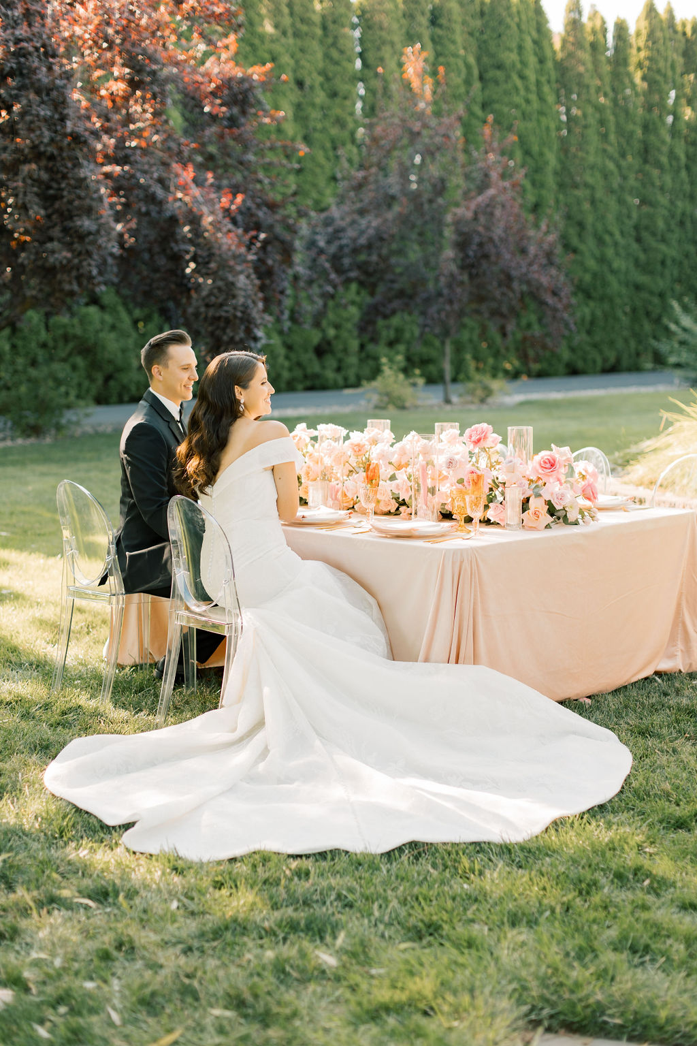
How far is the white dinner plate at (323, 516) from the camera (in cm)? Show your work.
Edge pixels: (297, 514), (350, 517)
True size: about 25.2 cm
Size in pixels = sqrt((350 - 297)^2 + (517 - 514)^2) = 53 px
Focal length: about 960 px
Distance = focal length * true size / size in pixels = 960 * 25.2 / 53 = 456.5 cm
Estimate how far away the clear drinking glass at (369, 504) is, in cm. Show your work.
Edge pixels: (373, 485), (368, 523)
True size: about 18.0 cm
Size in pixels = sqrt((373 - 368)^2 + (523 - 485)^2) = 38 px
Distance = focal length * true size / size in pixels = 960 * 18.0 / 38 = 454.7 cm
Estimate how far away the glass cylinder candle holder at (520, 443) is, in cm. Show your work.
Edge pixels: (523, 426), (523, 464)
True size: about 16.8 cm
Size in pixels = 464 - 426 = 38 px
Distance = focal length * true size / size in pixels = 960 * 16.8 / 38 = 424.4 cm
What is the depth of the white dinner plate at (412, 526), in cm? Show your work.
Edge pixels: (369, 525), (452, 531)
True size: about 35.6 cm
Size in pixels = sqrt((452 - 369)^2 + (531 - 525)^2) = 83 px
Distance = focal length * true size / size in pixels = 960 * 35.6 / 83 = 411.8 cm
